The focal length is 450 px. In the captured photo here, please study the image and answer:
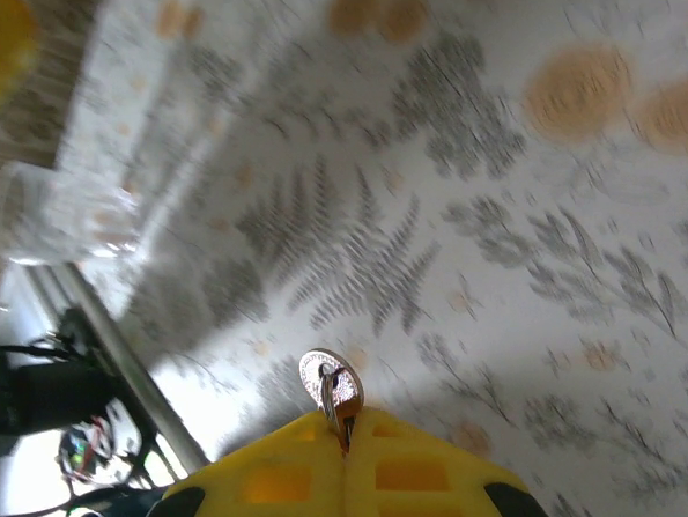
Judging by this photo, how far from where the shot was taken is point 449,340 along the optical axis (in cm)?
22.2

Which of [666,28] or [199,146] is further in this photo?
[199,146]

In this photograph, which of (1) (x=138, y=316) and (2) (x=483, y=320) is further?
(1) (x=138, y=316)

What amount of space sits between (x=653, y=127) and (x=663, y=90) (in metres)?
0.014

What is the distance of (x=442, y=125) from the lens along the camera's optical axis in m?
0.231

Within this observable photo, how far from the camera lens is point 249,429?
0.995 feet

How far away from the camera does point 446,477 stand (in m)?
0.066

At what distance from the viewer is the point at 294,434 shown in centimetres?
7.9

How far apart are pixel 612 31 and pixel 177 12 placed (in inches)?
13.79

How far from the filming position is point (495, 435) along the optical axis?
20.5cm

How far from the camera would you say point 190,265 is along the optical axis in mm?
356

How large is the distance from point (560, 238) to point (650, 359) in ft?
0.188

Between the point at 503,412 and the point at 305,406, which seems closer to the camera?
the point at 503,412

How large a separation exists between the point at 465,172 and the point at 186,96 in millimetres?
261

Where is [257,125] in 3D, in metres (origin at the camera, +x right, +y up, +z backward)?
(-0.061, 0.094, -0.318)

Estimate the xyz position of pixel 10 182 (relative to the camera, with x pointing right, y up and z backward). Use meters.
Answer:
(-0.281, 0.064, -0.372)

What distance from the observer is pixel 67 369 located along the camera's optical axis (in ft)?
1.302

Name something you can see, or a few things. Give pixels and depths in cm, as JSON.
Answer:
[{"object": "key", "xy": [331, 382], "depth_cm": 8.9}]
